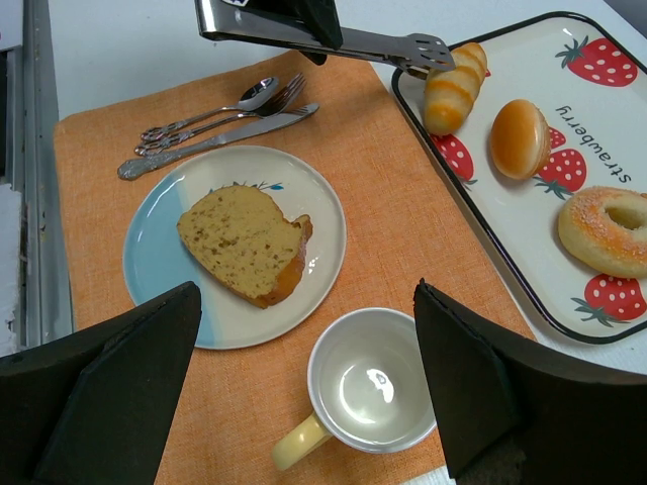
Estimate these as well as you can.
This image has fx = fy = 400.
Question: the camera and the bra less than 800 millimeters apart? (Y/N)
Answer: I can't see the bra here.

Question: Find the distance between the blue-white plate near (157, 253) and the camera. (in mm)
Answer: About 375 millimeters.

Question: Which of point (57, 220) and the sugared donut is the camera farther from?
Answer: Point (57, 220).

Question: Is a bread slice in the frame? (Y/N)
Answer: Y.

